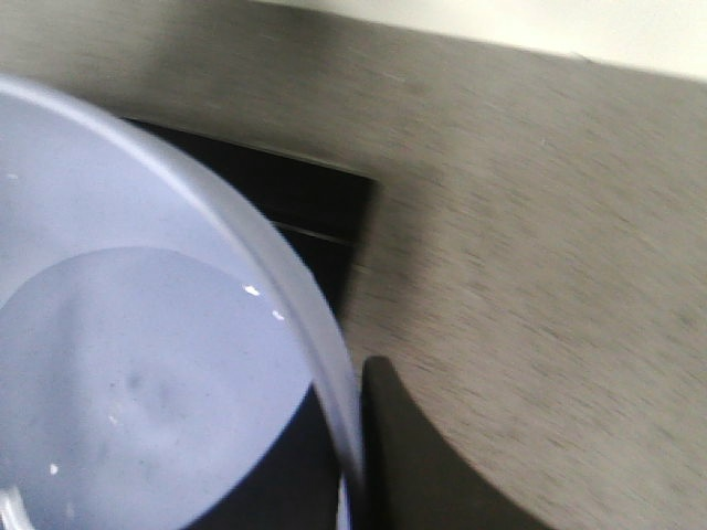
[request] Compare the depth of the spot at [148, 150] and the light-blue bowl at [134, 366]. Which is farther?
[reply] The farther one is the light-blue bowl at [134, 366].
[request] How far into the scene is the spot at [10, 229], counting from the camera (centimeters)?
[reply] I'd estimate 14.0 centimeters.
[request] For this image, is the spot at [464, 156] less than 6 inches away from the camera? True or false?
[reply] false
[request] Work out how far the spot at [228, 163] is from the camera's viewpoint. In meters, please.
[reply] I'd estimate 0.349 meters.
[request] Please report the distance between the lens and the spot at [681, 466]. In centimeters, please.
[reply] It's roughly 27.8 centimeters from the lens.
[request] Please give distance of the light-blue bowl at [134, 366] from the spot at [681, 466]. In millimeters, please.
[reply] approx 272 millimeters
